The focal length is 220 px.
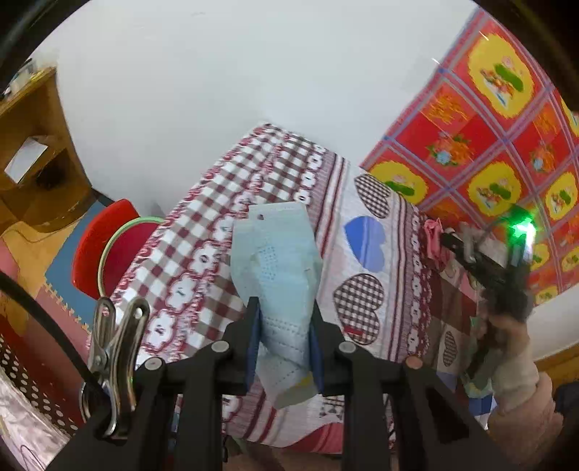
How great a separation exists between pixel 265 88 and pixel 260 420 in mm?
414

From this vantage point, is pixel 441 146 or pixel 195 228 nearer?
pixel 195 228

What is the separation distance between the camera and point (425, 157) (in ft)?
0.88

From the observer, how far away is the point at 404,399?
52 millimetres

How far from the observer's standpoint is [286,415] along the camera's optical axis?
0.512ft

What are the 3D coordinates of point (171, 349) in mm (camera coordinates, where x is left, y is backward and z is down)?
(90, -154, 85)

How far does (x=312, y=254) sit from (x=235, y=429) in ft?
0.53

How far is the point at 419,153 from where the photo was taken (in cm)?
26.8

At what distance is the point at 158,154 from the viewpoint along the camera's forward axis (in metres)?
0.48

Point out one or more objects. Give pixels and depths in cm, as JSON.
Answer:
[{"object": "light blue face mask", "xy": [278, 261], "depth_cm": 12.5}, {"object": "checked bedsheet", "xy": [203, 217], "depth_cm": 21.8}]

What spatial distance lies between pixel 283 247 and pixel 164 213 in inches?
29.32

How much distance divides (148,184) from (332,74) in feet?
2.06

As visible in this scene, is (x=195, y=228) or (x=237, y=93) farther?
(x=237, y=93)

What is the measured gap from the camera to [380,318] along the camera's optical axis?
9.05 inches

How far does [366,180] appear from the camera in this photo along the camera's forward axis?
320mm

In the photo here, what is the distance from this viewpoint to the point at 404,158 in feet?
0.94

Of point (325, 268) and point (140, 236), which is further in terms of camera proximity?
point (140, 236)

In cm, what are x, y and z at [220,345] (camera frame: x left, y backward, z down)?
(2.3, -7.7, 3.7)
